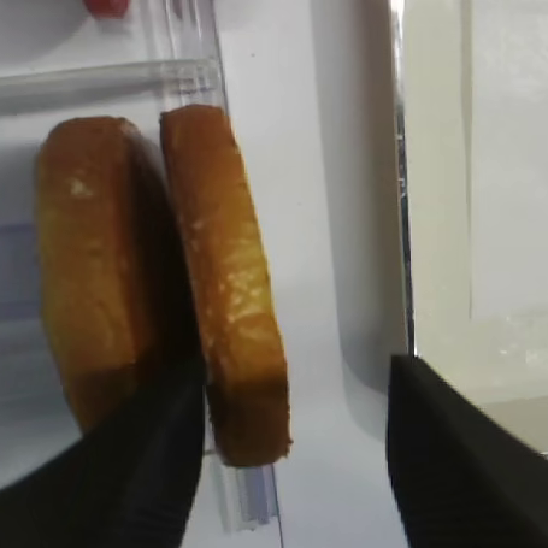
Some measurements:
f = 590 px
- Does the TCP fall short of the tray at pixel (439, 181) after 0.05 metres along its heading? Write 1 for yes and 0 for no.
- 1
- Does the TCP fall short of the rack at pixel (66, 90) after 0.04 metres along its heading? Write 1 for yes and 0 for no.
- 1
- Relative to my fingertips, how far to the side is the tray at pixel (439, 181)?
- right by 0.054 metres
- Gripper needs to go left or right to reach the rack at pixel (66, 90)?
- left
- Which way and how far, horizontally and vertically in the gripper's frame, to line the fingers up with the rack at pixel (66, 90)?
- left by 0.076 metres, then up by 0.051 metres
